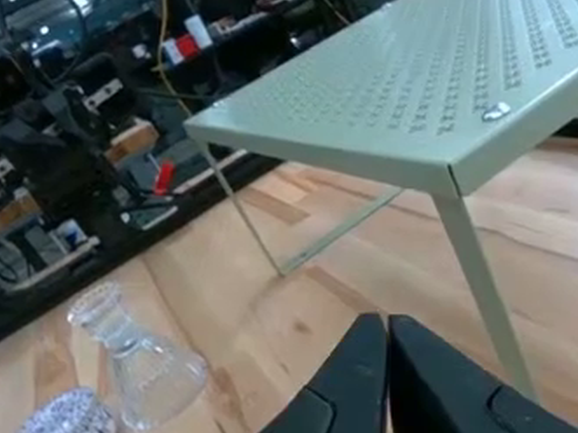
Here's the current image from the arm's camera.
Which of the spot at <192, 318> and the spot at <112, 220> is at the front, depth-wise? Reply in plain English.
Between the spot at <112, 220> and the spot at <192, 318>, the nearer to the camera turns out to be the spot at <192, 318>.
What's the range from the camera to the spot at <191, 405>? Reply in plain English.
The distance from the camera to the spot at <191, 405> comes out to 396 mm.
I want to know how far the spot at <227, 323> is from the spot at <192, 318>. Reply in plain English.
The spot at <192, 318> lies at a distance from the spot at <227, 323> of about 53 mm.
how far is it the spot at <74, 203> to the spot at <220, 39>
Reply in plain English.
Between the spot at <74, 203> and the spot at <220, 39>, the distance is 3780 mm.
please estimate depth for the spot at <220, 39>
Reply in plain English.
The spot at <220, 39> has a depth from the camera of 4254 mm.
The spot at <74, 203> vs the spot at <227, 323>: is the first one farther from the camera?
Yes
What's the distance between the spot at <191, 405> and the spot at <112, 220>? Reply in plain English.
In the real scene, the spot at <191, 405> and the spot at <112, 220> are separated by 375 mm, point to point.
